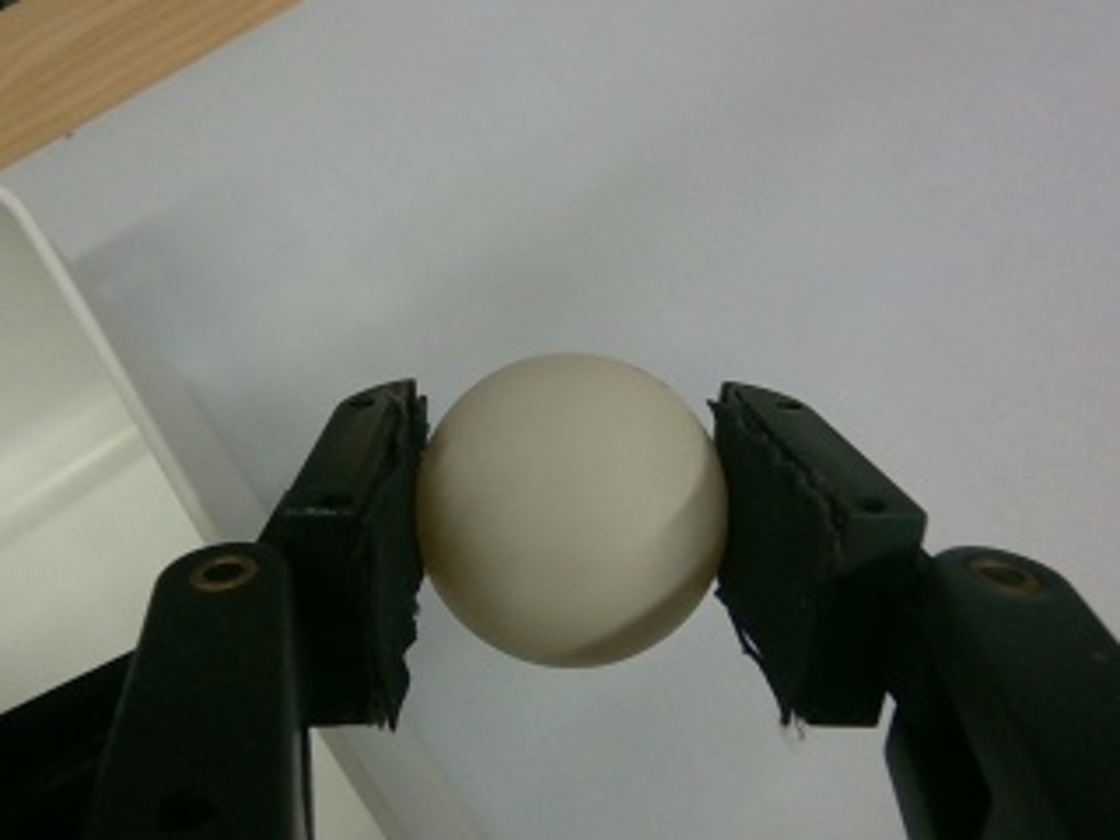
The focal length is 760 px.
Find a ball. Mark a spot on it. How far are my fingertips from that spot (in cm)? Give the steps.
Where the fingertips would meet: at (562, 471), depth ~ 11.4 cm
Ball: at (565, 568), depth ~ 8.6 cm
Ahead = object depth - fingertip depth = 8.6 - 11.4 = -2.8 cm
Right of the fingertips ~ -0.2 cm
Down from the fingertips ~ 0.9 cm
Total distance = sqrt(ahead**2 + right**2 + down**2) = sqrt((-2.8)**2 + (-0.2)**2 + 0.9**2) = 2.9 cm
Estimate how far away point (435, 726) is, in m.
0.21
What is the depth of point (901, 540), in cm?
7.1
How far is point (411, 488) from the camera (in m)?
0.09
